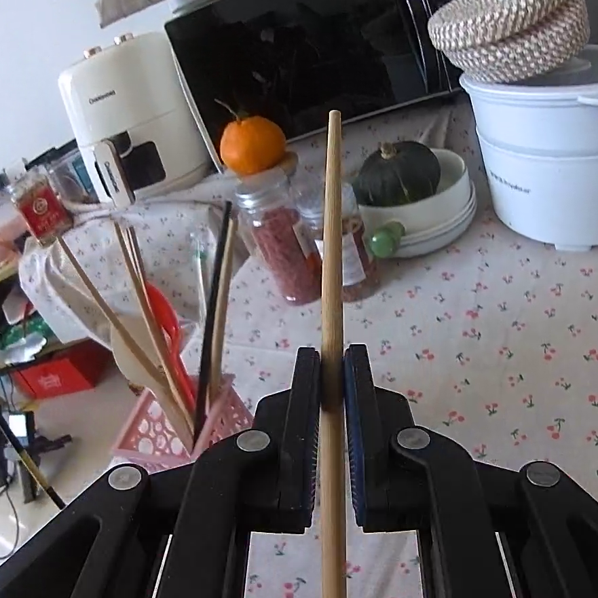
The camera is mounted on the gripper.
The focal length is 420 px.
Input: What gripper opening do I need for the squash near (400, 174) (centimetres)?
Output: 9.8 cm.
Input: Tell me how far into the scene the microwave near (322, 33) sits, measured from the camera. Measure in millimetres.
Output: 532 mm.
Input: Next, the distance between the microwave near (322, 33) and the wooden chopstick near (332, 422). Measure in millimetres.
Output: 550 mm.
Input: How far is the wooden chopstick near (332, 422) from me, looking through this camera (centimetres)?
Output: 11.1 cm.
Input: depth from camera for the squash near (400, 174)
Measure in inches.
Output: 18.0 in.
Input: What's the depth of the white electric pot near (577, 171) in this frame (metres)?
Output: 0.335 m.
